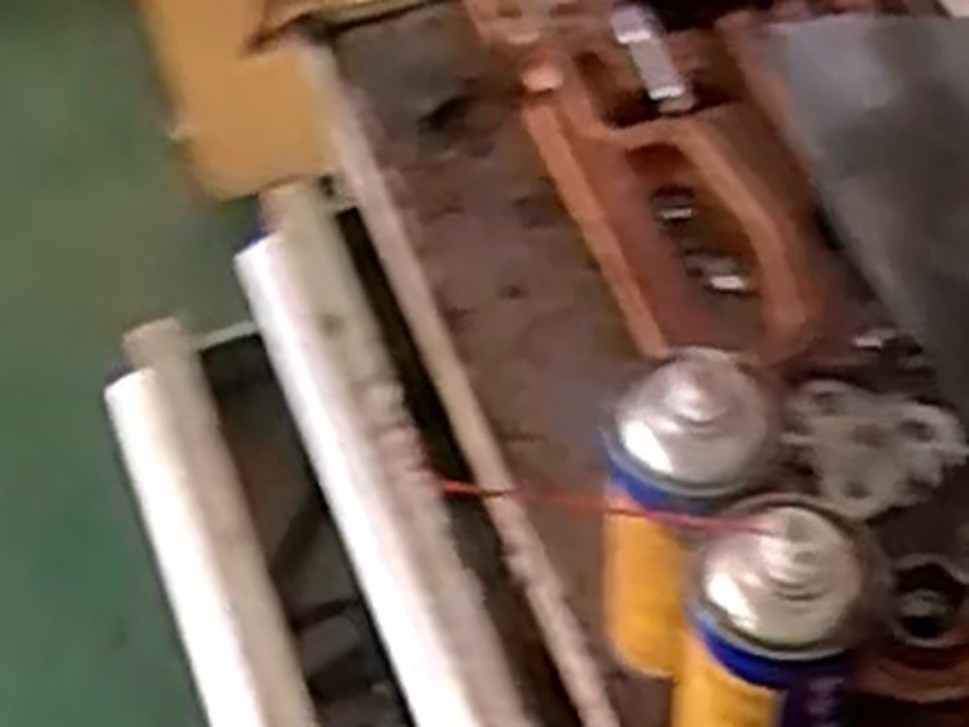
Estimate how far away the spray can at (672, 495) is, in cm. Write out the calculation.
Edges: (748, 363), (605, 640)
True span ≈ 12.3 cm
Apparent span = √((748 - 605)² + (640 - 363)²) = 312 px
Focal length ≈ 1700 px
Depth = focal length · true span / apparent span = 1700 · 12.3 / 312 = 67.0 cm
